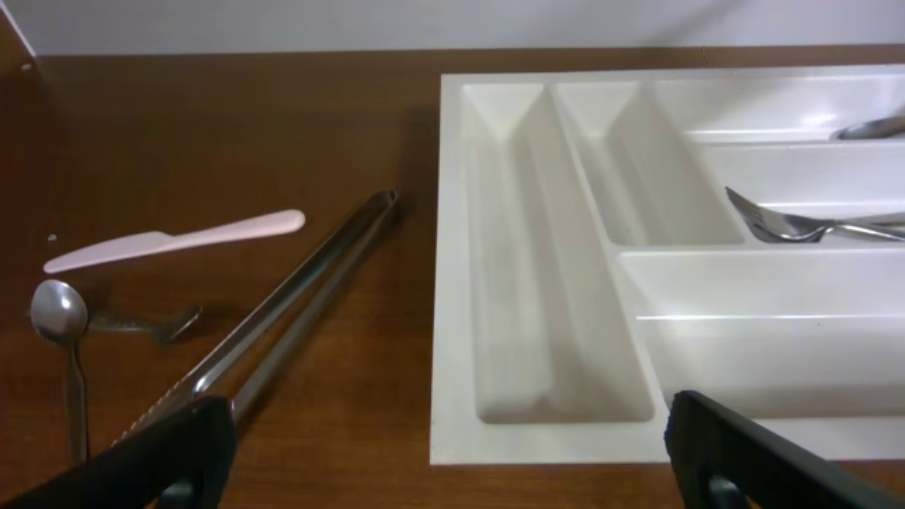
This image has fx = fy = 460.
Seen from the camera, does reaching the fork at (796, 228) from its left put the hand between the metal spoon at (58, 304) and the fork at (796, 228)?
yes
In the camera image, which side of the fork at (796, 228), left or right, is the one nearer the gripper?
left
